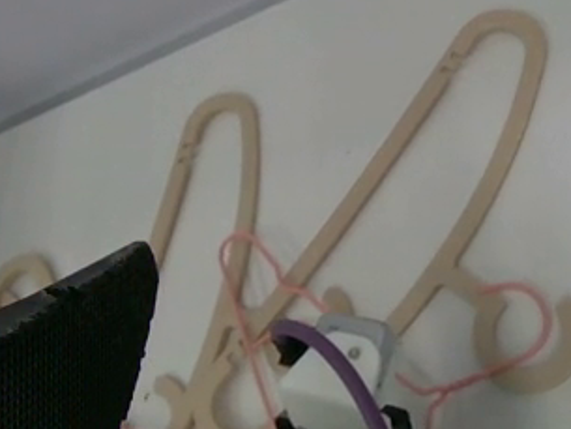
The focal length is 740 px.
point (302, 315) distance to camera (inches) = 23.5
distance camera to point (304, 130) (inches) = 26.4
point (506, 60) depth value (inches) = 22.9
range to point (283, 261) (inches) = 24.8
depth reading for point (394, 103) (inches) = 24.7
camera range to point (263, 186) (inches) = 26.5
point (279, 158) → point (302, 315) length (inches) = 6.1
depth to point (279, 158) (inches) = 26.6
